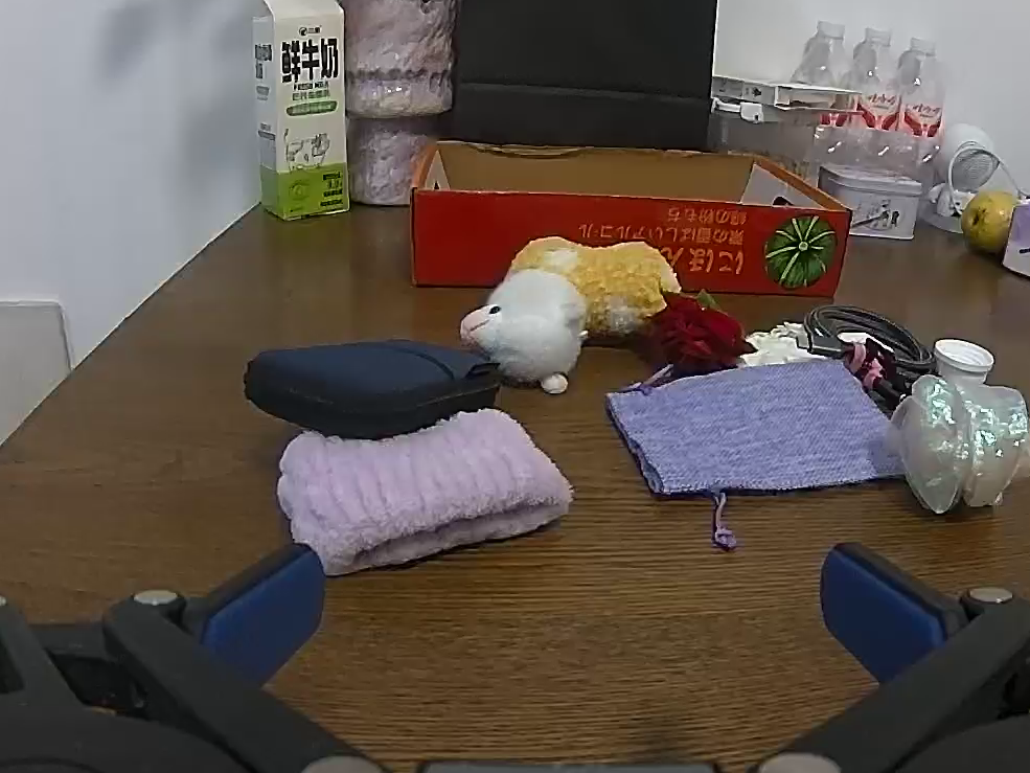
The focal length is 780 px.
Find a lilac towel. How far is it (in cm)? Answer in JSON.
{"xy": [470, 479], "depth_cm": 27.6}
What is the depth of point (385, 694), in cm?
22.2
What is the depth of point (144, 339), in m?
0.45
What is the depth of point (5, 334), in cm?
89.1
